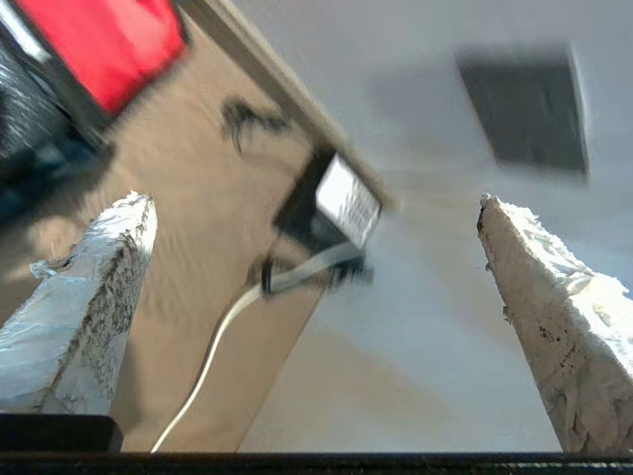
> Please determine how far apart the telephone at (x=346, y=204) and pixel (x=184, y=146) are.
A: 1.253 m B: 0.310 m C: 0.623 m
B: 0.310 m
> Please determine how far apart pixel (x=246, y=104) and pixel (x=625, y=248) are.
A: 2.695 m B: 0.946 m C: 1.597 m D: 0.560 m
D: 0.560 m
> Please determine how far apart pixel (x=291, y=369) and pixel (x=320, y=396) are.
A: 0.091 m B: 0.045 m
A: 0.091 m
> Please determine how far apart pixel (x=165, y=382) and pixel (x=384, y=428) are.
A: 0.691 m B: 0.191 m C: 0.364 m D: 0.101 m
C: 0.364 m
> Need the camera-distance difference: the telephone at (x=346, y=204) minus pixel (x=165, y=382).
A: 0.118 m B: 0.074 m C: 0.187 m D: 0.047 m
A: 0.118 m
> Estimate the camera's range to pixel (x=184, y=146).
A: 0.380 m B: 1.410 m C: 0.910 m D: 0.588 m
D: 0.588 m
> Between pixel (x=625, y=248) and pixel (x=384, y=428), which is at greater depth?
A: pixel (x=625, y=248) B: pixel (x=384, y=428)
B: pixel (x=384, y=428)
> Which object lies further away from the lens, pixel (x=320, y=396) or pixel (x=246, y=104)?
A: pixel (x=246, y=104) B: pixel (x=320, y=396)
B: pixel (x=320, y=396)
